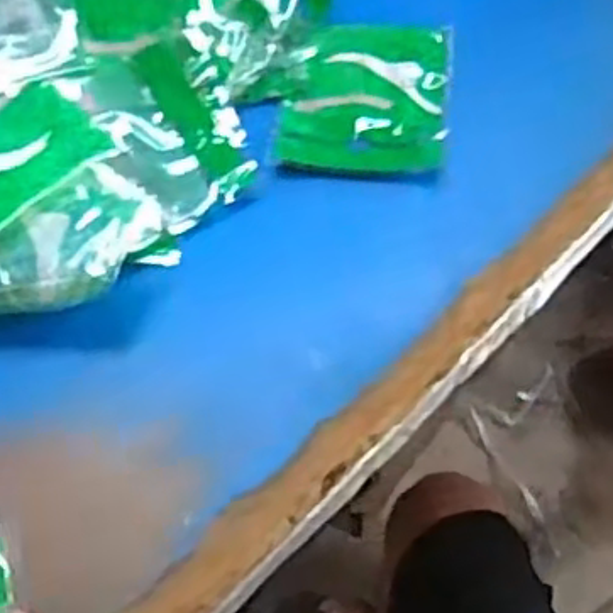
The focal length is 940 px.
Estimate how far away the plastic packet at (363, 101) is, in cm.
59.6
